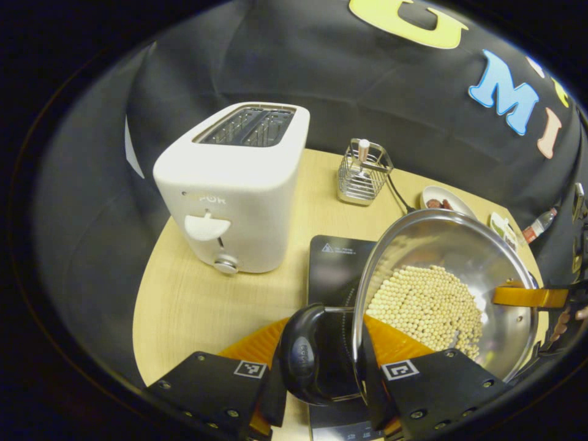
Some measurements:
Ranking the pot seen at (444, 293) and the spot at (338, 108) by depth, the farther comes out as the spot at (338, 108).
Between the spot at (321, 217) and the spot at (298, 110), the one closer to the camera is the spot at (298, 110).
In this photo, of the spot at (269, 174) and the spot at (451, 158), the more distant one is the spot at (451, 158).
The camera sees the spot at (277, 291) at a depth of 25 cm.
The depth at the spot at (298, 131) is 18 cm.
The pot seen at (444, 293) and the spot at (298, 110) sit about 35 cm from each other.
The spot at (451, 158) and the spot at (298, 131) sit about 59 cm from each other.
